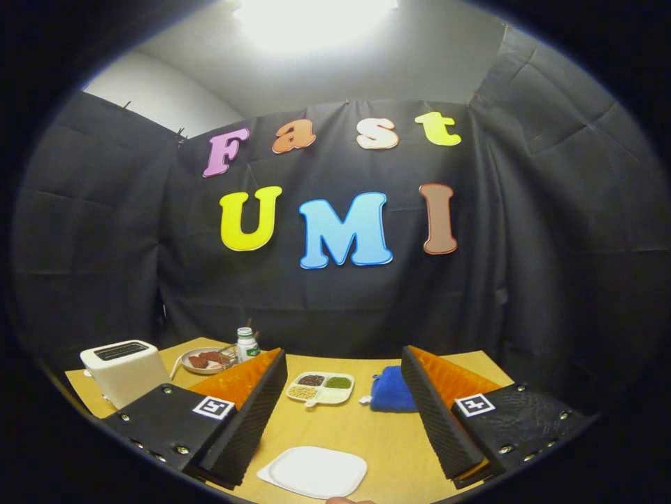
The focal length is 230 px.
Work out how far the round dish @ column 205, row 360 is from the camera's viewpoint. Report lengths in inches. 23.2 inches
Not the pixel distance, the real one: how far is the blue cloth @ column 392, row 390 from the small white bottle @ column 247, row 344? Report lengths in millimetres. 355 millimetres
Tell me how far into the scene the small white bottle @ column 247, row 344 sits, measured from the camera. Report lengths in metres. 0.485 metres
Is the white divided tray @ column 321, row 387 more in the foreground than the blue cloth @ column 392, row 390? No
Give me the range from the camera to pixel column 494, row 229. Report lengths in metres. 0.705 metres
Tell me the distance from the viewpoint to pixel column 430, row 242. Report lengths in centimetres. 76.3 centimetres
